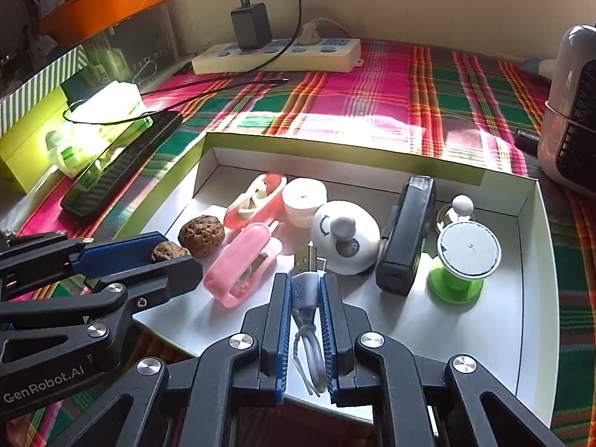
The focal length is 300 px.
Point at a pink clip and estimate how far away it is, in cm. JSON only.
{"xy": [242, 263], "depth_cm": 15.1}
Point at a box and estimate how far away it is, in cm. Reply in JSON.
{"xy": [508, 330], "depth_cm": 12.2}
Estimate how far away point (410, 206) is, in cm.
15.6
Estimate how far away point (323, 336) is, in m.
0.089
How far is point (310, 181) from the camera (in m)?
0.190
